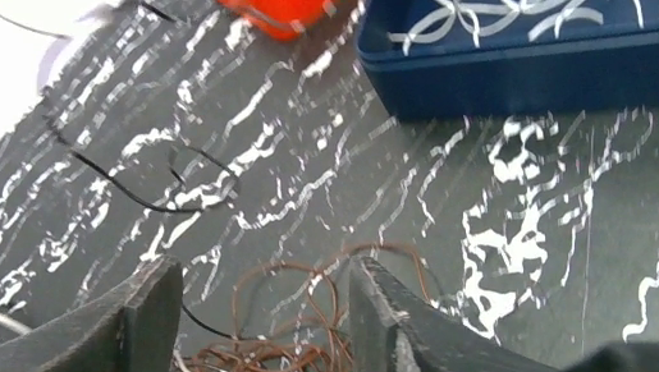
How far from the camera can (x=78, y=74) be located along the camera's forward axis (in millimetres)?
647

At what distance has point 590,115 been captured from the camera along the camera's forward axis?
1.068ft

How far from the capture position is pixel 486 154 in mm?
342

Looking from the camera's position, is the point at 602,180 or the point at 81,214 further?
the point at 81,214

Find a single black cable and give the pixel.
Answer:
[126,191]

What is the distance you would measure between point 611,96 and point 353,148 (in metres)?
0.159

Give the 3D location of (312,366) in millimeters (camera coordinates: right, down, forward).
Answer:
(-10, 102, 312)

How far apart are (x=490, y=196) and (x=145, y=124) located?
340 mm

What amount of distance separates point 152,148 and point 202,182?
0.087m

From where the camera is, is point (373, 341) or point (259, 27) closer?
point (373, 341)

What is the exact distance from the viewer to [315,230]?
0.367 m

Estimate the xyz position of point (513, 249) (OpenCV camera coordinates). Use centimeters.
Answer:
(9.7, 3.4, 30.2)

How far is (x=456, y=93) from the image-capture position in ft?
1.132

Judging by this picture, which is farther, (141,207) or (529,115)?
(141,207)

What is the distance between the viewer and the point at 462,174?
13.43 inches

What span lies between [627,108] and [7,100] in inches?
26.88

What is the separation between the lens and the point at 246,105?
1.545ft

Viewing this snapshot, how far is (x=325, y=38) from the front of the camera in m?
0.471
